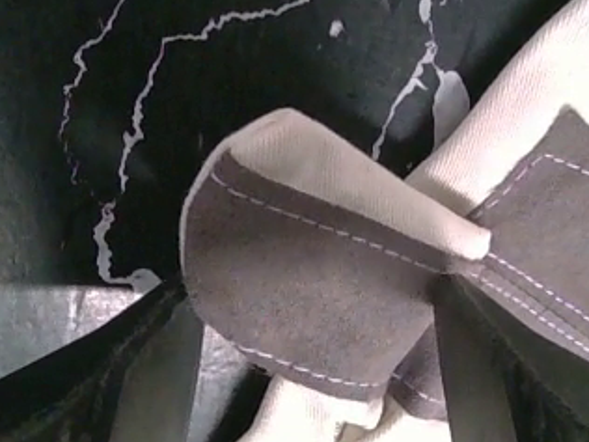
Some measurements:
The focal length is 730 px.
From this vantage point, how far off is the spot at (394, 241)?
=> 141 mm
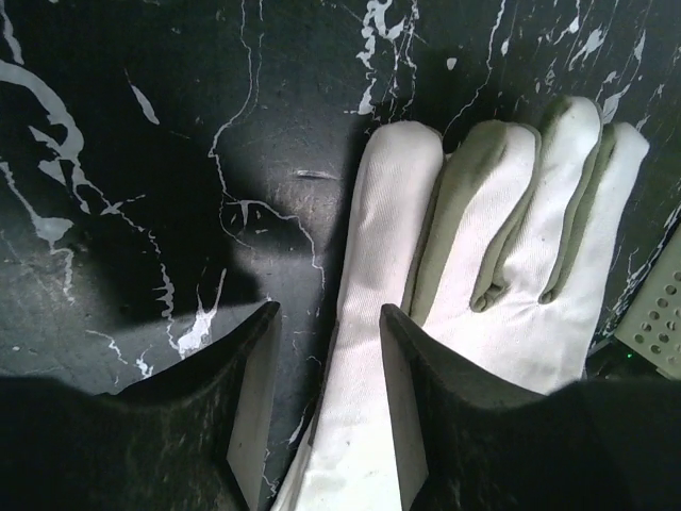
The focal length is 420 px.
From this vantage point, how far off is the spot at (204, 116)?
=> 112 mm
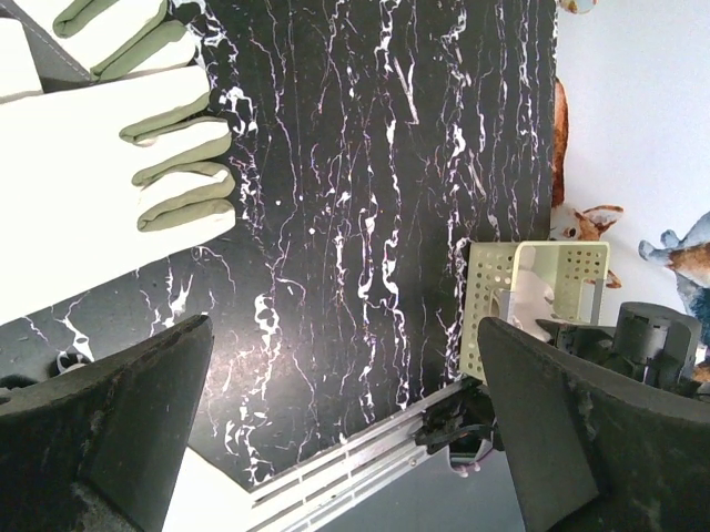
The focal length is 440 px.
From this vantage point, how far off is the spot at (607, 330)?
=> 550 mm
